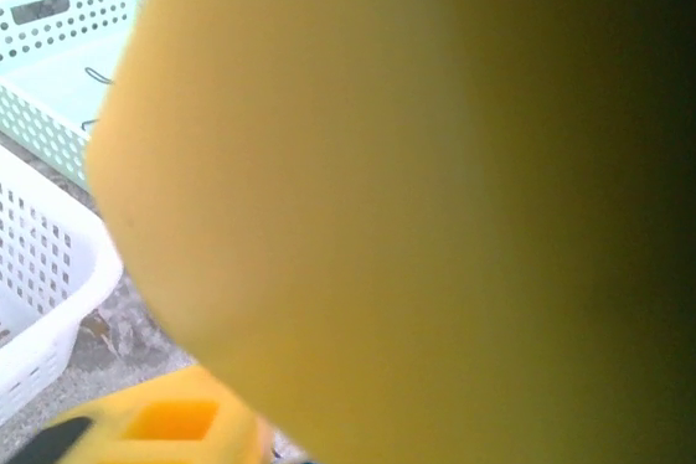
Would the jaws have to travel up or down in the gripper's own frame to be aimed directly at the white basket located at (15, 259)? Down.
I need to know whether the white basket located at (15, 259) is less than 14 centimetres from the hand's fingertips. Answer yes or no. No.
